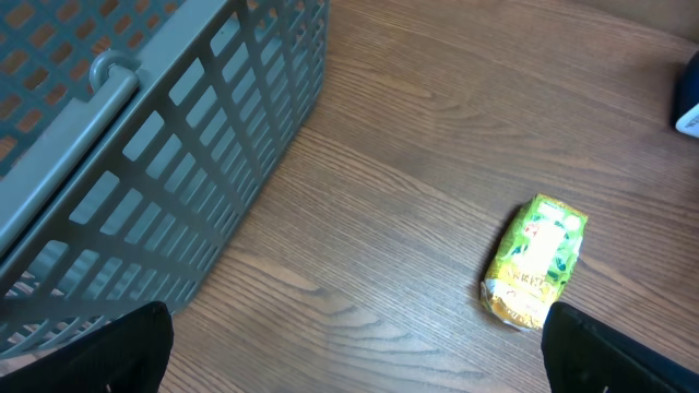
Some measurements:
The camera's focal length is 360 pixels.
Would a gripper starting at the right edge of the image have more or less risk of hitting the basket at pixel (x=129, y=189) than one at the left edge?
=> Less
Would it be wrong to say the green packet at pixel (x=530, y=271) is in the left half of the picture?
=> Yes
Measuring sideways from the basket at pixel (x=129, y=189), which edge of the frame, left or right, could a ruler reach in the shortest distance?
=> Left
